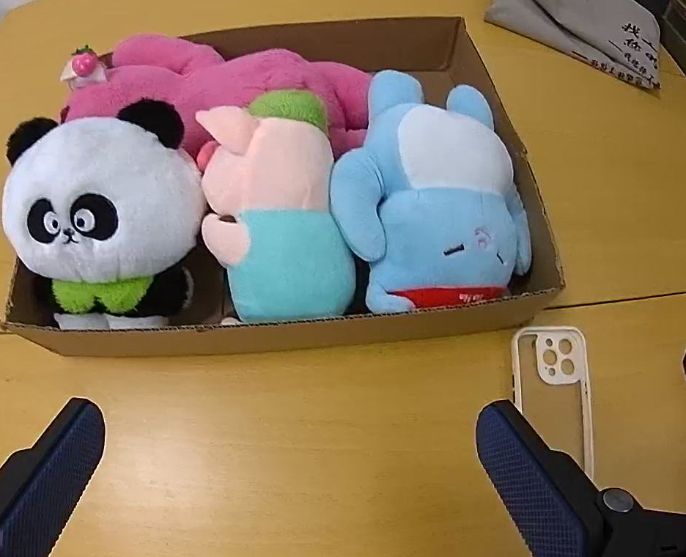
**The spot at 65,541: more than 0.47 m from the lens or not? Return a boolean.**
false

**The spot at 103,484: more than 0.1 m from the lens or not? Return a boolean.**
true

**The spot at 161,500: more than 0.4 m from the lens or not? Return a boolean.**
false

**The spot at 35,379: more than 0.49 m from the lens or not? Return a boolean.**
false

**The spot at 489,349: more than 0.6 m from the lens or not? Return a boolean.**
false

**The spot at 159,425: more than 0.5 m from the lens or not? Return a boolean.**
false

